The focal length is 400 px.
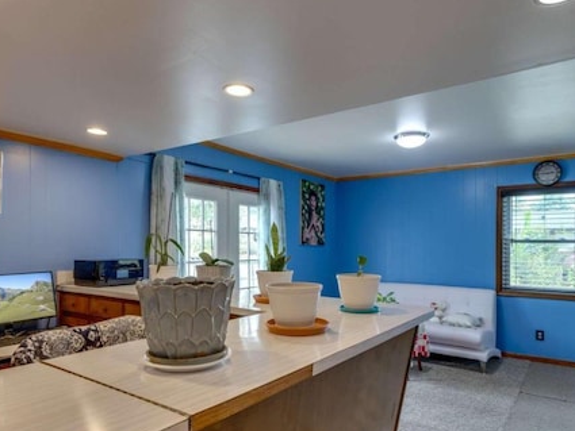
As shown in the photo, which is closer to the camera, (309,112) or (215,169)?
(309,112)

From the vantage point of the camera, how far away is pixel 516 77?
2.49m

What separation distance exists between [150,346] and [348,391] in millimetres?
681

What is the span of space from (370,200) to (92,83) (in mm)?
4377

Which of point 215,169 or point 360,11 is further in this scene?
point 215,169

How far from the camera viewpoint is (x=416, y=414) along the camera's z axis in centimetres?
309

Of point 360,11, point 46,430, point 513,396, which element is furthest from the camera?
point 513,396

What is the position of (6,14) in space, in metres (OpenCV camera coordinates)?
(-0.98, -0.70, 1.47)

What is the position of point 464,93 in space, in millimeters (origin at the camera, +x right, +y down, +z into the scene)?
(1183, -805, 2738)

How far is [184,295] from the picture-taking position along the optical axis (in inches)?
28.7

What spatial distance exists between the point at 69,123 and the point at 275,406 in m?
2.48

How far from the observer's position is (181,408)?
58 cm

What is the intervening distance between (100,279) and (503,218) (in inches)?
173

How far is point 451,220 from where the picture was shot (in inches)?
202

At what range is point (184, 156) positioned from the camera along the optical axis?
389 cm

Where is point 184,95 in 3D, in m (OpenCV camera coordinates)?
(-0.55, -0.64, 2.20)

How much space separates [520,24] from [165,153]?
2.99m

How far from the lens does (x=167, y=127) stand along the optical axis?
2.75 metres

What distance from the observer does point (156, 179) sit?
11.9 feet

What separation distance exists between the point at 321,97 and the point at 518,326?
3.94 metres

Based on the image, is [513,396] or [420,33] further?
[513,396]

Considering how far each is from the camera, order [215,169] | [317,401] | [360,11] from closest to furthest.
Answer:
1. [317,401]
2. [360,11]
3. [215,169]

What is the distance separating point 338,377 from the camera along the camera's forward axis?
114 cm
